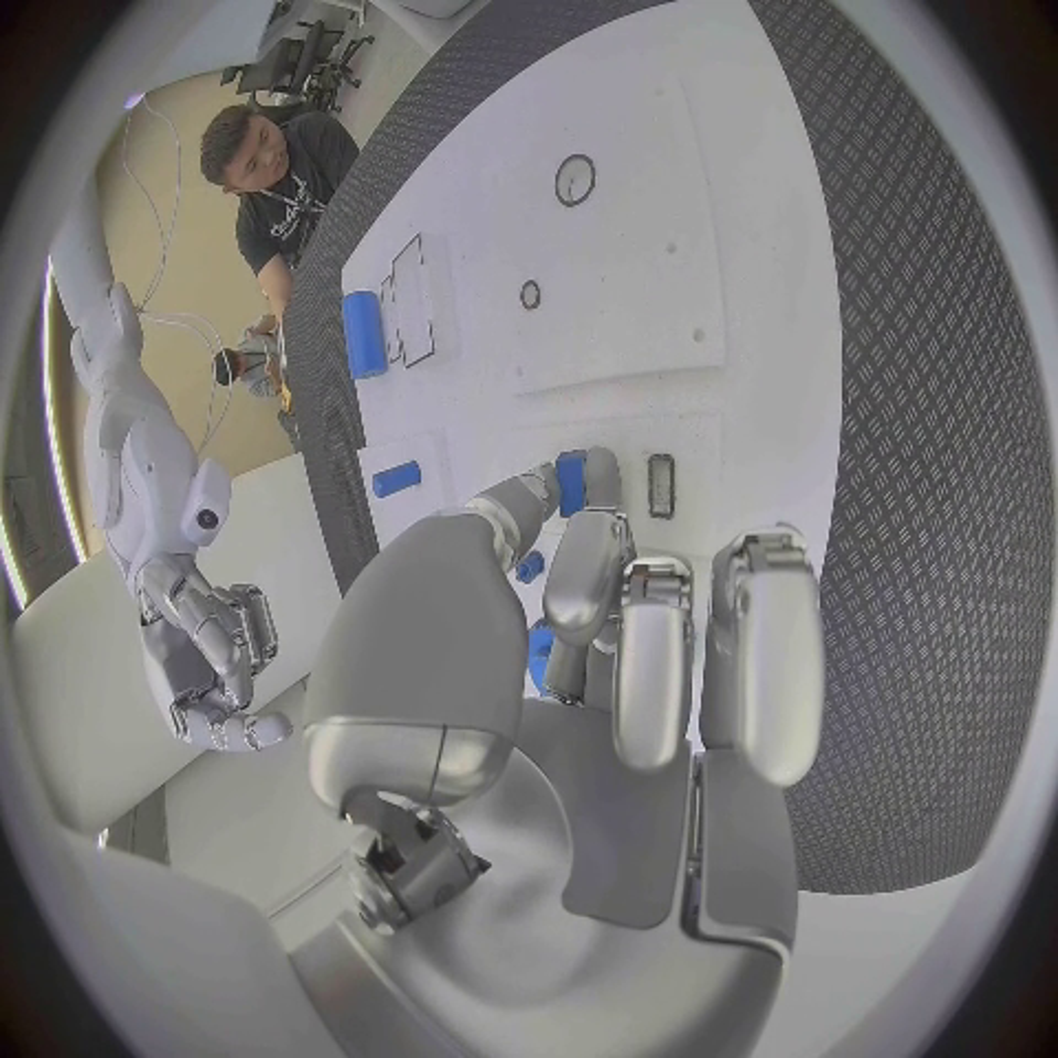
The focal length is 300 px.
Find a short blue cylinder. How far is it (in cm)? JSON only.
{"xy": [362, 314], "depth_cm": 19.6}
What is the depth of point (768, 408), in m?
0.090
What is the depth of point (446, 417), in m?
0.197
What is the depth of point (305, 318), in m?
0.333
